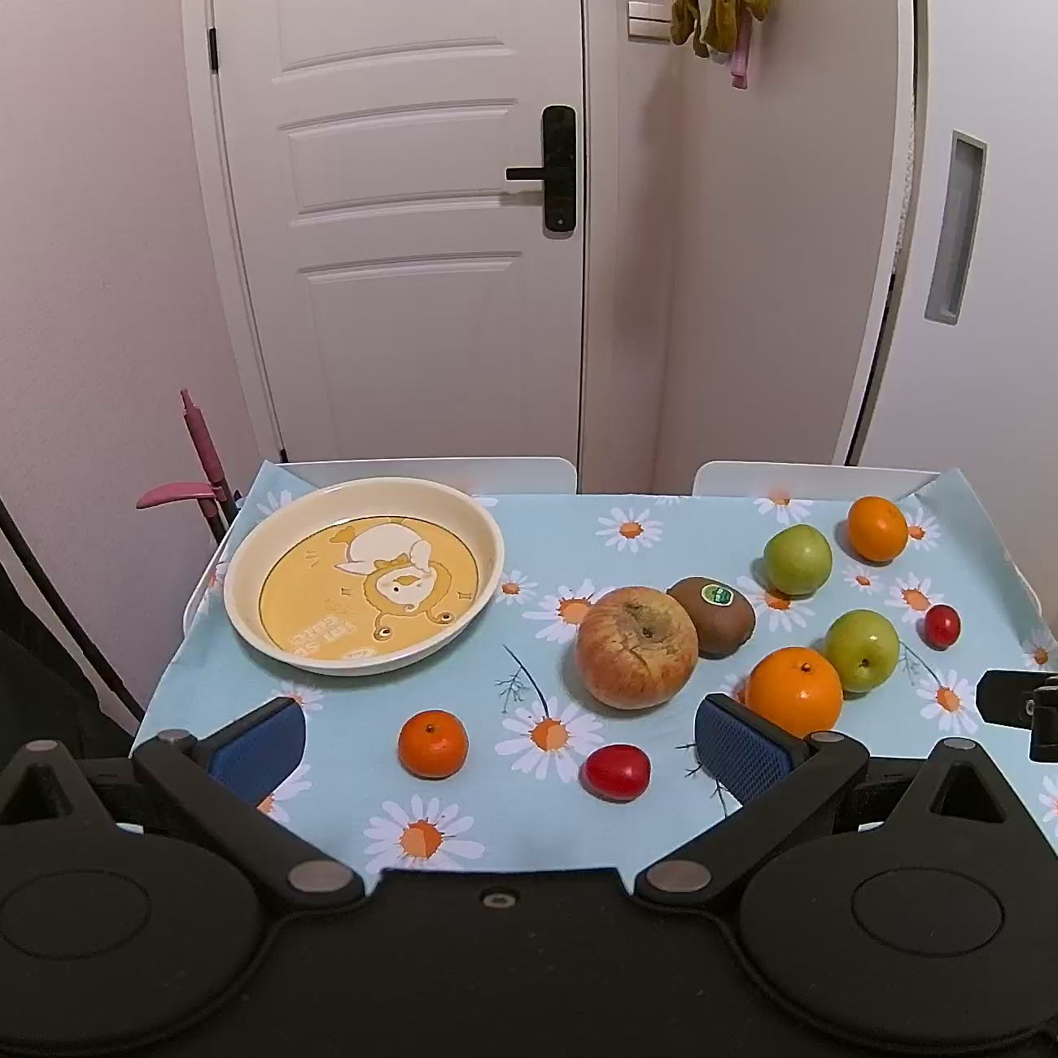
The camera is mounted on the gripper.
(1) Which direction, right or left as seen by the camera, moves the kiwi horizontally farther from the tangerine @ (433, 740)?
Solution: Right
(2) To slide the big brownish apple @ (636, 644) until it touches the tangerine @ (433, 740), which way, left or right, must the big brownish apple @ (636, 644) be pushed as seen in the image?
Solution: Left
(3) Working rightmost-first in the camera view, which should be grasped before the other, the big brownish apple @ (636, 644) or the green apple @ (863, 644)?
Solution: The green apple
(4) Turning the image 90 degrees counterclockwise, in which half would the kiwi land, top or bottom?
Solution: Top
